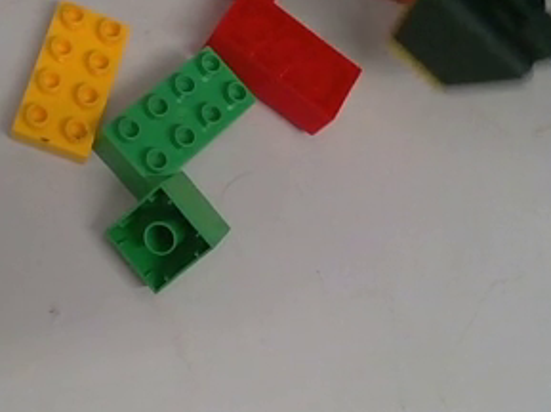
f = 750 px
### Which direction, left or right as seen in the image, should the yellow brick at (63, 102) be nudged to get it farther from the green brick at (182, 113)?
left

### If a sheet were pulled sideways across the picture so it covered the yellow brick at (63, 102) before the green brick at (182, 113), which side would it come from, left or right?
left

